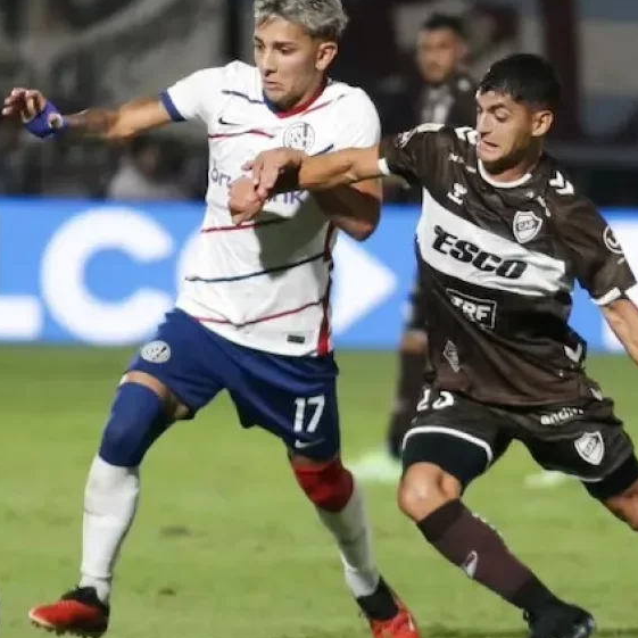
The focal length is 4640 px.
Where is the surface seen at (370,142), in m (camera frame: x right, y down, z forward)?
(0.15, -0.53, 13.82)

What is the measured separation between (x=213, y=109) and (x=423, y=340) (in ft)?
22.9

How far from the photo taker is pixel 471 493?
827 inches

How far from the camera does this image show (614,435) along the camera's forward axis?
13249 mm

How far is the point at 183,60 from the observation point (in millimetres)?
33743

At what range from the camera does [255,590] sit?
633 inches

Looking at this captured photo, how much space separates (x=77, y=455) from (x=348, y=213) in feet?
32.4

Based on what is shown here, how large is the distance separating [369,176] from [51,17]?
20.4 meters

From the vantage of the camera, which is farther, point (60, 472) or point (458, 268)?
point (60, 472)

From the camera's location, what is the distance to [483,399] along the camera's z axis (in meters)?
13.2

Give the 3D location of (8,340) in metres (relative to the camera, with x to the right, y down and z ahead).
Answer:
(-2.13, 0.15, 31.82)

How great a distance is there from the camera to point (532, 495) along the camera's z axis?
69.1 ft

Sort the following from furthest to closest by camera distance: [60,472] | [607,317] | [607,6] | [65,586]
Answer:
[607,6]
[60,472]
[65,586]
[607,317]

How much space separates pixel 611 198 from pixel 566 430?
21.8 meters

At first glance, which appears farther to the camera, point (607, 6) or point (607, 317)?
point (607, 6)

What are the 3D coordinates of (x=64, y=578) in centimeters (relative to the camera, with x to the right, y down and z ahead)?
(-90, 91, 1631)

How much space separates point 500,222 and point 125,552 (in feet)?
16.3

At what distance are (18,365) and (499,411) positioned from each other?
17.9m

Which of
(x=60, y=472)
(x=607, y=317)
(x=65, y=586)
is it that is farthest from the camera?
(x=60, y=472)

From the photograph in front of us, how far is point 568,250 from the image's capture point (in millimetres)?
12965

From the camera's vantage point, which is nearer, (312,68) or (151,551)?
(312,68)

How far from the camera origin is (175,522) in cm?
1913

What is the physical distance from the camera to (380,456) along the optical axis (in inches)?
899
